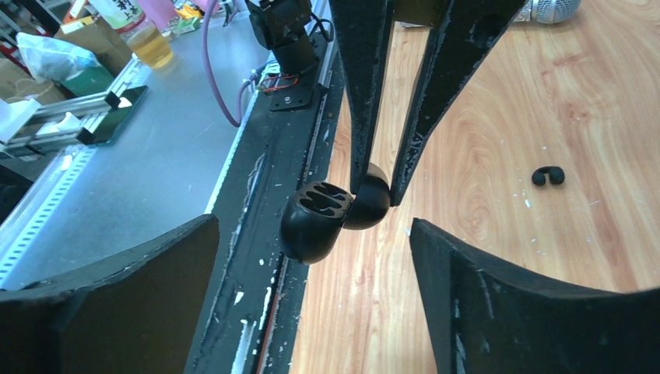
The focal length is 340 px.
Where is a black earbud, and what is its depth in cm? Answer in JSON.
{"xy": [324, 210], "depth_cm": 12.0}
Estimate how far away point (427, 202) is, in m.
0.349
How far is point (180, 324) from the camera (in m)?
0.112
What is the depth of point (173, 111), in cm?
63.8
